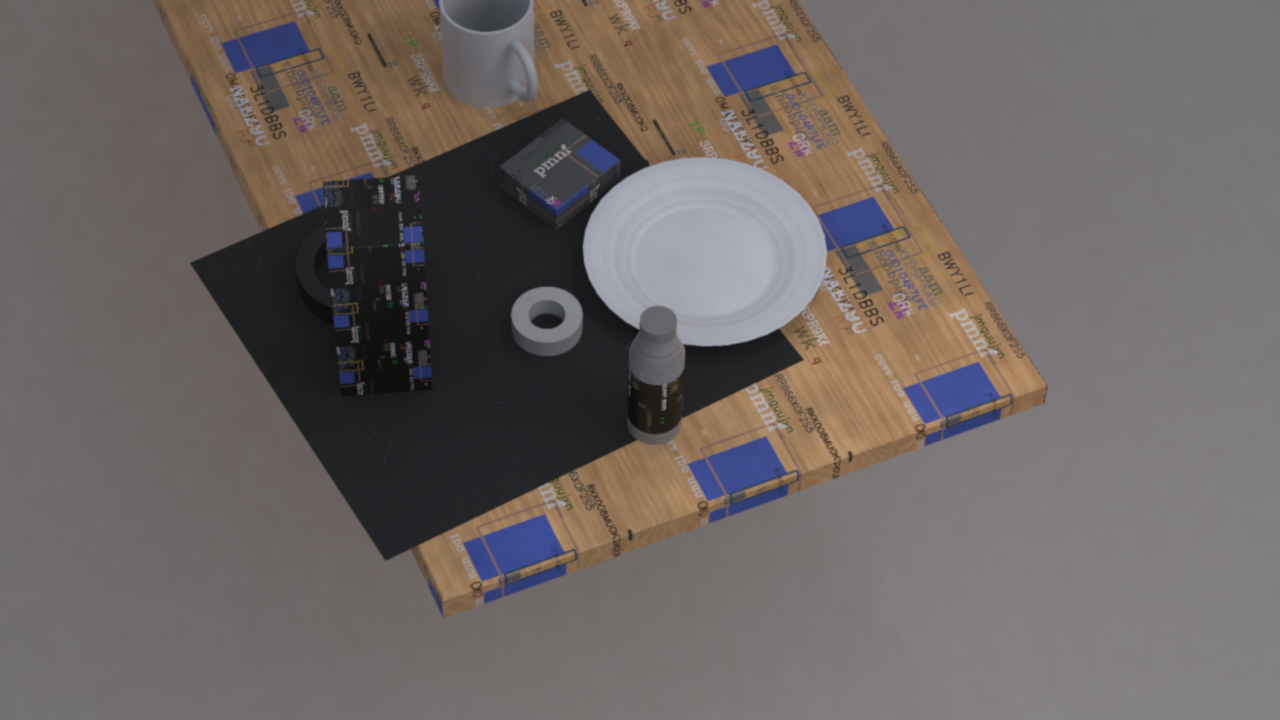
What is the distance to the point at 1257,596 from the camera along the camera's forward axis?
3171 mm

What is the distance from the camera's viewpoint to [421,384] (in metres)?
2.525

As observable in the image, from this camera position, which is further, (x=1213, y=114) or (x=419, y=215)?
(x=1213, y=114)

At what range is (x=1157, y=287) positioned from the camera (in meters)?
3.423

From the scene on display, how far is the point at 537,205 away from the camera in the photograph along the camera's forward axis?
2640 mm

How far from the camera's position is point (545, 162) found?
265.3 cm

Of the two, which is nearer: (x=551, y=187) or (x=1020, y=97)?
(x=551, y=187)

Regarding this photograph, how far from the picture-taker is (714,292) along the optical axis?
2598 mm

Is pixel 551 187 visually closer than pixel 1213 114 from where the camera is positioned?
Yes

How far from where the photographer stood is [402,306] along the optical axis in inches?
95.98

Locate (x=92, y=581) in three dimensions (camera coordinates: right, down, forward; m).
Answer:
(-0.578, 0.234, 3.154)

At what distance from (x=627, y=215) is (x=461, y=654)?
26.11 inches

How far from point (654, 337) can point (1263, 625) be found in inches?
40.68

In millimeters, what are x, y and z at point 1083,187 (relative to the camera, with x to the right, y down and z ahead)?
(522, -203, 3512)

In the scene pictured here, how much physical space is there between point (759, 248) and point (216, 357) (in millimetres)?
919

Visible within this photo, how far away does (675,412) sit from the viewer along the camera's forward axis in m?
2.479

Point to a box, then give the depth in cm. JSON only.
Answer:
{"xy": [378, 284], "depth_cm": 241.2}

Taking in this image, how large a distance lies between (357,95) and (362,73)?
2.8 cm
